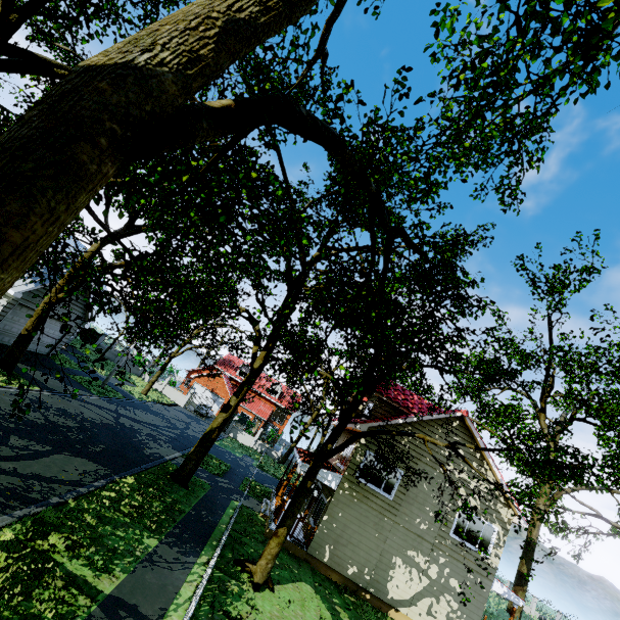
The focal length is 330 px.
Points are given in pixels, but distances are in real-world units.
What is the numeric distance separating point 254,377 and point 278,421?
39.0 metres

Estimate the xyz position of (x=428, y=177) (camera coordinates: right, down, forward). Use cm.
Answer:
(347, -388, 971)

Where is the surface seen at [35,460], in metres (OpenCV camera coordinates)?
(-8.72, 4.78, 10.20)

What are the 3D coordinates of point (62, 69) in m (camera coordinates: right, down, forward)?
(-8.29, -8.02, 11.07)

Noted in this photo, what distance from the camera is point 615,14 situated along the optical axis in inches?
181

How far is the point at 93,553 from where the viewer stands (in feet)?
25.2

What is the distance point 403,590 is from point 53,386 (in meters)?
20.6

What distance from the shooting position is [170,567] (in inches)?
344

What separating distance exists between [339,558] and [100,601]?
10927mm

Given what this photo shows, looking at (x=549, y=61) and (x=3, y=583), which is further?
(x=549, y=61)

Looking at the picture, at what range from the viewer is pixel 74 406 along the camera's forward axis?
17.1 m

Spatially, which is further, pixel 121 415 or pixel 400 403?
pixel 121 415

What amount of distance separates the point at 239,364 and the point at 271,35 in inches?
2220

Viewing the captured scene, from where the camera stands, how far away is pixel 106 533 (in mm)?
8652

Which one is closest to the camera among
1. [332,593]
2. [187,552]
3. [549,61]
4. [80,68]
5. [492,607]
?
[80,68]

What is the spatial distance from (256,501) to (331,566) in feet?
20.4

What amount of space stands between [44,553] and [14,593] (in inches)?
53.1

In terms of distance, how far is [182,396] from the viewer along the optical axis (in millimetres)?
39029

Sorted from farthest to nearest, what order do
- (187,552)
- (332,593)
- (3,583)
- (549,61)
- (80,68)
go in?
(332,593) > (187,552) > (549,61) > (3,583) > (80,68)

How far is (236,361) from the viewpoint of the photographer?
57925 mm

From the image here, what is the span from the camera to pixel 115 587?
7.01 m

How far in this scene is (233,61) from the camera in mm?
3206

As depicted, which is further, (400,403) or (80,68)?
(400,403)
